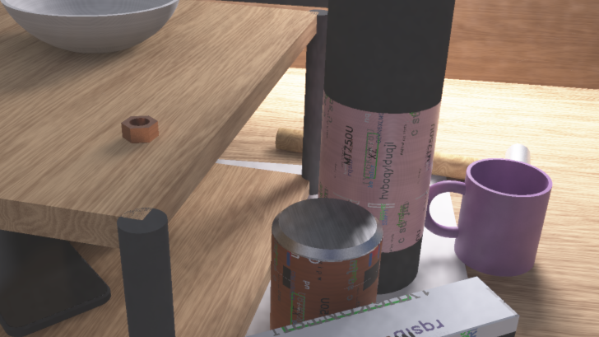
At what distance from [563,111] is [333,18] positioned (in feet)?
1.827

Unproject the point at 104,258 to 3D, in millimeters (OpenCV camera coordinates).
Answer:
(-156, 71, 540)

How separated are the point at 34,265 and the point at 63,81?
16.6cm

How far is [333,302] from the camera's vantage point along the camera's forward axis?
38.4 centimetres

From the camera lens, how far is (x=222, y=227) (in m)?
0.587

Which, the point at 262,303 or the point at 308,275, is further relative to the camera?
the point at 262,303

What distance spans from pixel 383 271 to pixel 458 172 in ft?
0.724

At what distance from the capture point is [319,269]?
374 millimetres

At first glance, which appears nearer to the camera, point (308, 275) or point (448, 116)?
point (308, 275)

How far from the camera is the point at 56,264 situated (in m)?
0.516

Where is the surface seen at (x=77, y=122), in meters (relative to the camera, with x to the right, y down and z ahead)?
(-0.120, -0.025, 0.369)

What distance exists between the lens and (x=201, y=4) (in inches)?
24.12

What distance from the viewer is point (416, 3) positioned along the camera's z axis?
431mm

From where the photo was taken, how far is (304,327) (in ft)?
1.168

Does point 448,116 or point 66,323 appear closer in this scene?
point 66,323

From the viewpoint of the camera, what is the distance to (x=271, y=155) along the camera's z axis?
75.7cm

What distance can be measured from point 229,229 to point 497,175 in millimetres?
241
